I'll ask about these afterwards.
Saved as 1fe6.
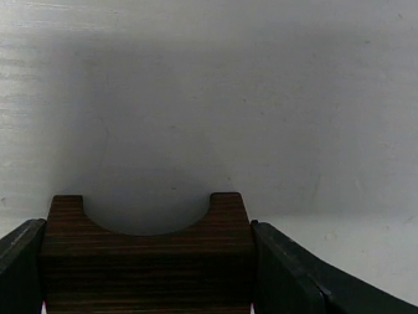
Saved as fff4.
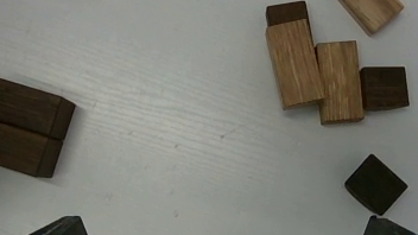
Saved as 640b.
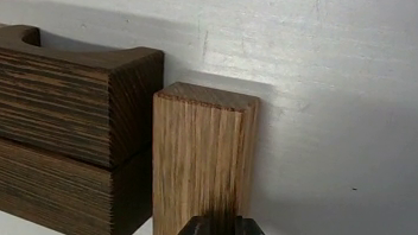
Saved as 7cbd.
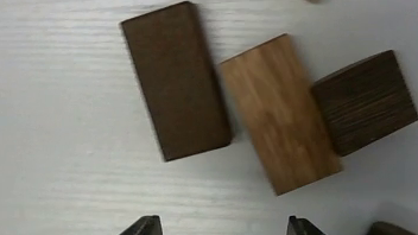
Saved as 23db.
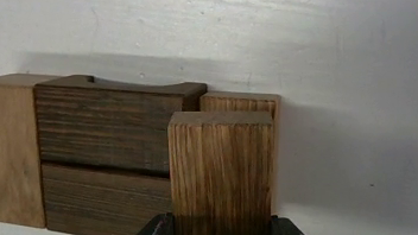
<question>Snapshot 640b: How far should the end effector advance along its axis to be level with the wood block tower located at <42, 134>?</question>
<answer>1.8 centimetres</answer>
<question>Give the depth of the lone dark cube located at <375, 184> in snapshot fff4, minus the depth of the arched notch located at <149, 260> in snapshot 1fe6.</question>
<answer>20.2 centimetres</answer>
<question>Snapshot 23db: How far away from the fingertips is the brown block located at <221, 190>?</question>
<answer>1.5 centimetres</answer>
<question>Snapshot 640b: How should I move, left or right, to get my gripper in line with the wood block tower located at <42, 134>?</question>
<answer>left</answer>
